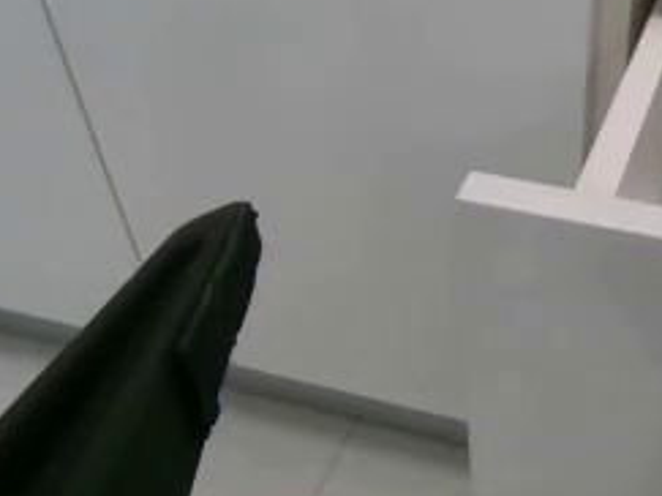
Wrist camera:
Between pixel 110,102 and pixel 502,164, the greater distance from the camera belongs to pixel 110,102.
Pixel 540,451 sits 14.7 in from the camera.
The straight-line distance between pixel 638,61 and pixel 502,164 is 5.6 in.
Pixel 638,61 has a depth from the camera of 17.2 in.
